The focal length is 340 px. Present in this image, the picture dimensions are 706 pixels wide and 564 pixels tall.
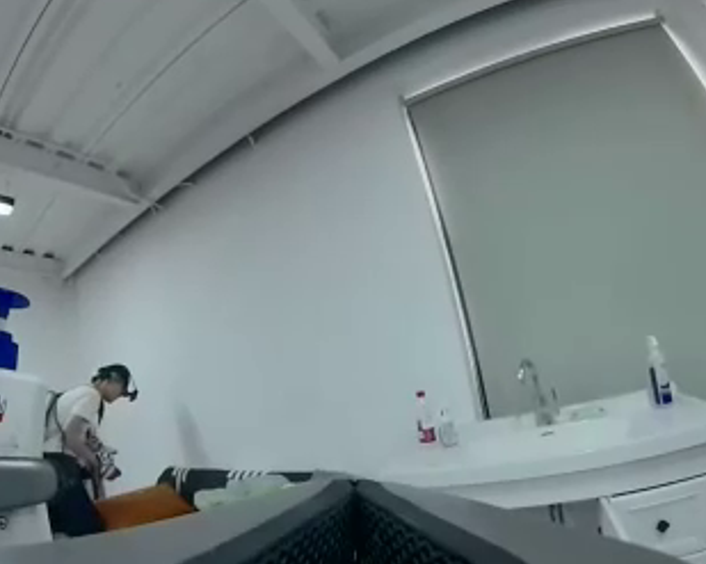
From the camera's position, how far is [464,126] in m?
1.678

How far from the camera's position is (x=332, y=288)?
1.681 metres

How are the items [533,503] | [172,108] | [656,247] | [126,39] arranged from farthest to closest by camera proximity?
[172,108] > [126,39] > [656,247] > [533,503]

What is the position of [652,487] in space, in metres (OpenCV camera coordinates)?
(0.749, 0.504, 0.608)

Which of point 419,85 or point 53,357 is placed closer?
point 419,85

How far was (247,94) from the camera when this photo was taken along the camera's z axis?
1.949m

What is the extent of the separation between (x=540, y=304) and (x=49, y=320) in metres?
4.274

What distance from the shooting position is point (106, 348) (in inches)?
105.74

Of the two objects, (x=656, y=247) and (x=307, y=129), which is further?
(x=307, y=129)

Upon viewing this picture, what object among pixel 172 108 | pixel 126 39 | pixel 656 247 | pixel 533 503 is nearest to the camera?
pixel 533 503

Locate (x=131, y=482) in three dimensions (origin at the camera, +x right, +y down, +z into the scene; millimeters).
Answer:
(-1831, 1617, 2294)

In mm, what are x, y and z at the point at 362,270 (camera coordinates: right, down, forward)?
(43, -54, 1622)

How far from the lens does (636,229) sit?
1238 millimetres

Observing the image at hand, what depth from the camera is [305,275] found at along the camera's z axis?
5.807 ft

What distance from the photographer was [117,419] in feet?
8.091

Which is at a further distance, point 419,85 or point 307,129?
point 307,129

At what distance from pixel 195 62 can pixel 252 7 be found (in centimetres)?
44.7

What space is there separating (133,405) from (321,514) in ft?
9.800

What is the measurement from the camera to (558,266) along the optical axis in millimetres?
1379

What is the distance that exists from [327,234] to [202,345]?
1086 mm

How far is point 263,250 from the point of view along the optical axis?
6.334ft

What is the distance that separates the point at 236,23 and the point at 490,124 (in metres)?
1.380

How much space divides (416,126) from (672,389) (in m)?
1.686
